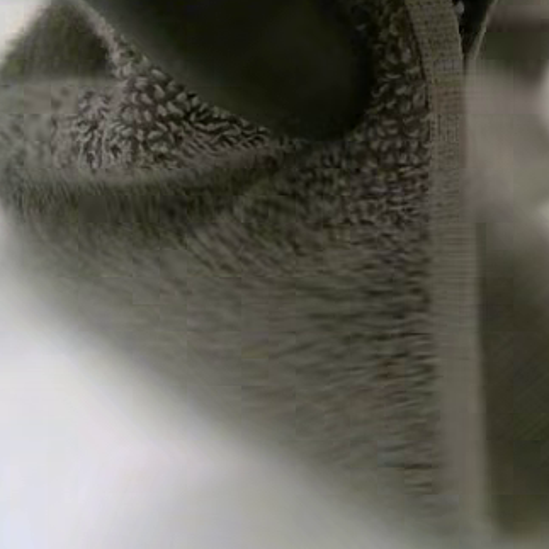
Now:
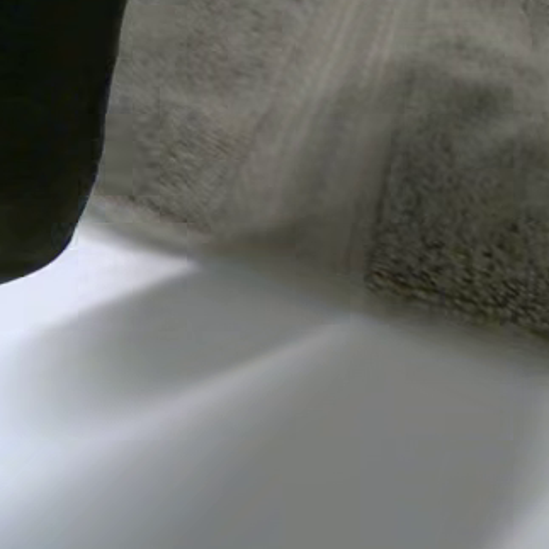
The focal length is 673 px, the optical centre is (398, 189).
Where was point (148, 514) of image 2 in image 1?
out of view
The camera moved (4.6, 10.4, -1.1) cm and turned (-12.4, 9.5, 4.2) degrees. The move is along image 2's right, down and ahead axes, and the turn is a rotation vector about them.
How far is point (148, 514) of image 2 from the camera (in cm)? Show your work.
Same point in image 1: out of view, so can't triangulate
Depth by eye ~ 12.2 cm
